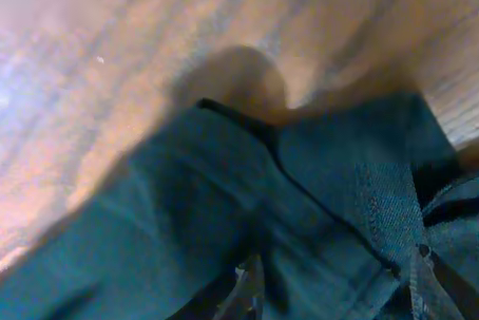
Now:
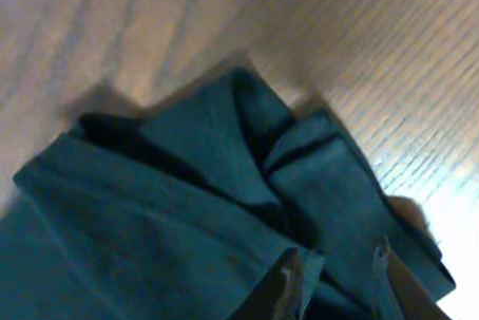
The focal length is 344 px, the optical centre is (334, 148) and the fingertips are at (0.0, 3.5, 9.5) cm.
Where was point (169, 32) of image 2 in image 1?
[347, 34]
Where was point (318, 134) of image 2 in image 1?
out of view
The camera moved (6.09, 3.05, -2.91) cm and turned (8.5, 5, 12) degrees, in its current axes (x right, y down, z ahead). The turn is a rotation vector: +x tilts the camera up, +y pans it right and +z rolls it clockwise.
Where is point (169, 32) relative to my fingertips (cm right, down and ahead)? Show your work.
Match in image 1: (347, 34)
Lens distortion: small
Without the rotation = (347, 34) rotated by (-8.5, -5, -12) degrees = (299, 91)
Parallax in x = 299 - 169 = 130 px
Pixels from centre = 299 - 334 = -35 px
Depth = (focal length * move right - pixels from centre * move ahead) / parallax = (344 * 6.09 - (-35) * (-2.91)) / 130 = (2094.96 - 101.85) / 130 = 1993.11 / 130 = 15.3 cm
Right of the camera = (x - centre x) * depth / focal length = (169 - 334) * 15.3 / 344 = -7.3 cm
Down from the camera = (y - centre y) * depth / focal length = (32 - 148) * 15.3 / 344 = -5.2 cm
Offset = (right, down, depth) - fingertips = (-7.3, -5.2, 15.3) - (0.0, 3.5, 9.5) = (-7.3, -8.7, 5.8) cm
Is that point where the fingertips would close? no
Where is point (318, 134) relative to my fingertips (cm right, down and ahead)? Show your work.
Match in image 1: out of view, so can't triangulate
Depth ~ 15.5 cm
Right of the camera = (x - centre x) * depth / focal length = (318 - 334) * 15.5 / 344 = -0.7 cm
Down from the camera = (y - centre y) * depth / focal length = (134 - 148) * 15.5 / 344 = -0.6 cm
Offset = (right, down, depth) - fingertips = (-0.7, -0.6, 15.5) - (0.0, 3.5, 9.5) = (-0.7, -4.1, 6.0) cm
Is that point where the fingertips would close? no
